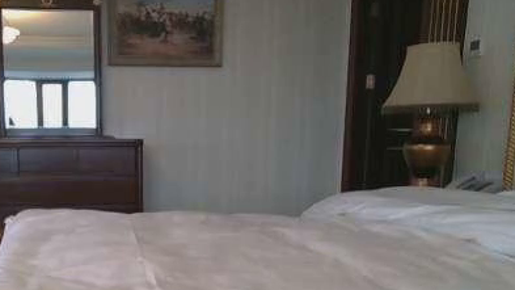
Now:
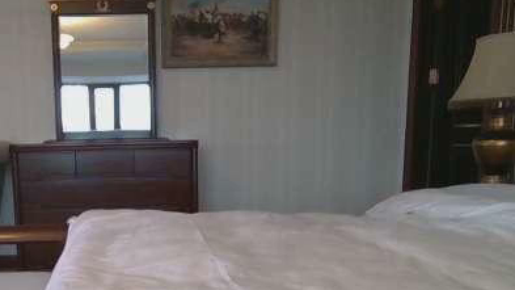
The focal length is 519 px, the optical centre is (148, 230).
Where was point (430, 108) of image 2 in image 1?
[367, 112]
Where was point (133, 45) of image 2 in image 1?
[78, 41]
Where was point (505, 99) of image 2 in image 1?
[432, 105]
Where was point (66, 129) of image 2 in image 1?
[9, 125]
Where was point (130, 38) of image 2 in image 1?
[76, 34]
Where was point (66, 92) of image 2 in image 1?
[9, 87]
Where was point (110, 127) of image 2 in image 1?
[58, 124]
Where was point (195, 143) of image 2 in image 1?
[140, 142]
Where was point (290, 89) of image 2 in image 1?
[234, 91]
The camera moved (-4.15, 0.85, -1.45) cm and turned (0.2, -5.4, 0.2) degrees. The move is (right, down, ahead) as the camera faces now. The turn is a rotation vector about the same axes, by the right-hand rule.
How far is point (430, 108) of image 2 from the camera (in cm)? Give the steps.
In image 1: (367, 112)
Lens distortion: small
Corrected for the turn = (367, 112) rotated by (-0.2, 5.4, -0.2) degrees = (427, 108)
Parallax in x = 427 - 430 = -3 px, too small to triangulate
Estimated depth: about 353.9 cm
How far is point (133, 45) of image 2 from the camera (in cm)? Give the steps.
In image 1: (78, 41)
Lens distortion: small
Corrected for the turn = (78, 41) rotated by (-0.2, 5.4, -0.2) degrees = (127, 45)
Parallax in x = 127 - 133 = -6 px, too small to triangulate
Estimated depth: about 350.4 cm
